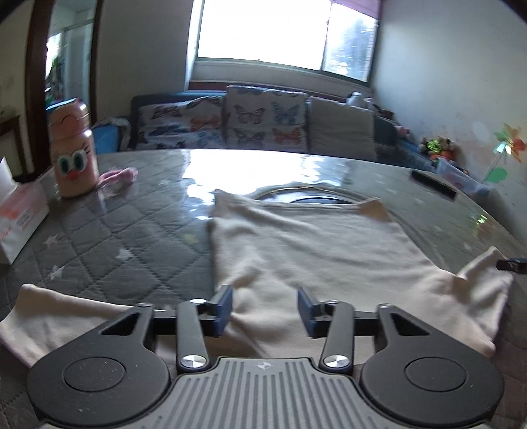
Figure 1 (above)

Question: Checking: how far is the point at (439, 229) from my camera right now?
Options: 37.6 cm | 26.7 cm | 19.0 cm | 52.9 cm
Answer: 37.6 cm

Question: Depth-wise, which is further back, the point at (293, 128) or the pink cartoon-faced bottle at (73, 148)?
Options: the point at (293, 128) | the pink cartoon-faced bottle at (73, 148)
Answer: the point at (293, 128)

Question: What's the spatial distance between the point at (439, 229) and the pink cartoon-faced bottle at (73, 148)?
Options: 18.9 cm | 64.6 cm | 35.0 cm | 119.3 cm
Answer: 64.6 cm

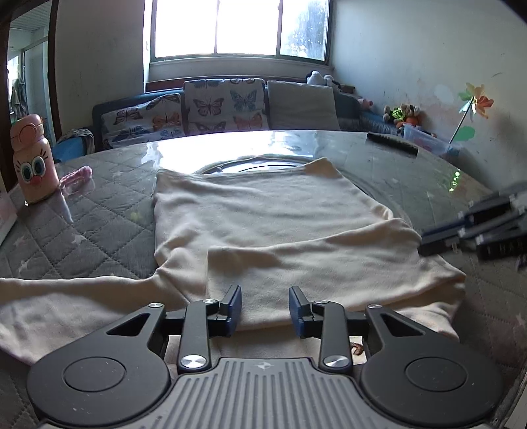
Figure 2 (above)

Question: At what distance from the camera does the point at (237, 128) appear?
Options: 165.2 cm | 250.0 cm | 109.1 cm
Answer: 165.2 cm

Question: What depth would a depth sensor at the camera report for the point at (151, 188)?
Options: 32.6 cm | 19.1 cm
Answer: 32.6 cm

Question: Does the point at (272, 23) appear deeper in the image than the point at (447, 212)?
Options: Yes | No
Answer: Yes

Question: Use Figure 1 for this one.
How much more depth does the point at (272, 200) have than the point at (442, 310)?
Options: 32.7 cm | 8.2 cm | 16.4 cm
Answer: 16.4 cm

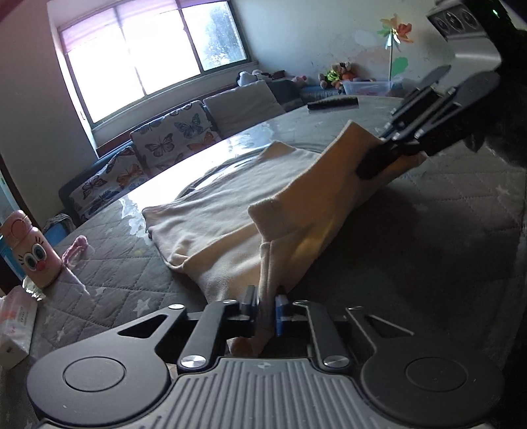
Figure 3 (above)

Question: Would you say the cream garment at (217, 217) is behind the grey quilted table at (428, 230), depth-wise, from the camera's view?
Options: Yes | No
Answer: Yes

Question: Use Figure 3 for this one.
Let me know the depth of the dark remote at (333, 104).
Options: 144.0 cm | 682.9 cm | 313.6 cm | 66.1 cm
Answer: 66.1 cm

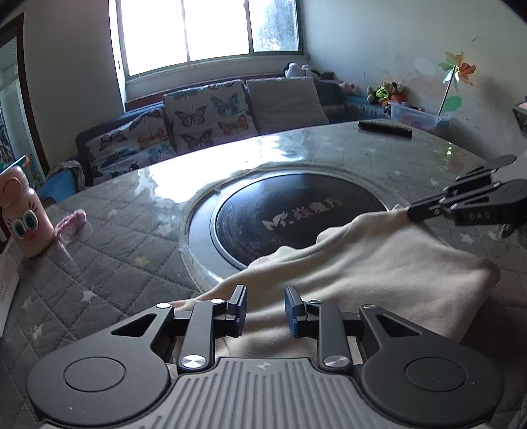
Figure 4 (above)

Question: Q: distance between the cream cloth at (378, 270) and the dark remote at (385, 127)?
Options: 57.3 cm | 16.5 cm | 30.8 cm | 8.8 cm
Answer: 57.3 cm

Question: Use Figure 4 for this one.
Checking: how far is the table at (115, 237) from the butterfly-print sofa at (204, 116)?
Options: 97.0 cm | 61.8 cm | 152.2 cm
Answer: 152.2 cm

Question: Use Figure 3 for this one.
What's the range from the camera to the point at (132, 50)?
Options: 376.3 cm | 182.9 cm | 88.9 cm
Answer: 182.9 cm

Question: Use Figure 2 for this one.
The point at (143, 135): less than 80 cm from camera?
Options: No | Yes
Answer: No

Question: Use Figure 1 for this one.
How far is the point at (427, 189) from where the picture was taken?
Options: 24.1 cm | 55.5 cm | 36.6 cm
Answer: 55.5 cm

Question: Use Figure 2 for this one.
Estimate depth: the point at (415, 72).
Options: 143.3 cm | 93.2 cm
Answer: 143.3 cm

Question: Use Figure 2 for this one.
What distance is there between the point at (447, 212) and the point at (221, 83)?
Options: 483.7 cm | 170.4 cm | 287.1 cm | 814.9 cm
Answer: 170.4 cm

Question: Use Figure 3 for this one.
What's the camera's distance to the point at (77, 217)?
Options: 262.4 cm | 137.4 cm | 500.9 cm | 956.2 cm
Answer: 137.4 cm

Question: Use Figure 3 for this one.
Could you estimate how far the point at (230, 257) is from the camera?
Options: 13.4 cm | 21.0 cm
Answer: 21.0 cm

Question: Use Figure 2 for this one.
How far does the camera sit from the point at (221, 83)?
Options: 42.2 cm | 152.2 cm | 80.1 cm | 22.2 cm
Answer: 152.2 cm

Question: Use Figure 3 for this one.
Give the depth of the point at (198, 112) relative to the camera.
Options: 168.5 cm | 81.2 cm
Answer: 168.5 cm

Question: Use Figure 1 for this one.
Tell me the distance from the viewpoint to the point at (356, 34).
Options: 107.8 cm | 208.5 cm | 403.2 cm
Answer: 208.5 cm

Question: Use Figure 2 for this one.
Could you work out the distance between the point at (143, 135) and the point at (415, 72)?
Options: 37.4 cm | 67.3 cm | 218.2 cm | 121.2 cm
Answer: 218.2 cm

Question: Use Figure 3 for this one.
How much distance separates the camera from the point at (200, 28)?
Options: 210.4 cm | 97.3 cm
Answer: 210.4 cm

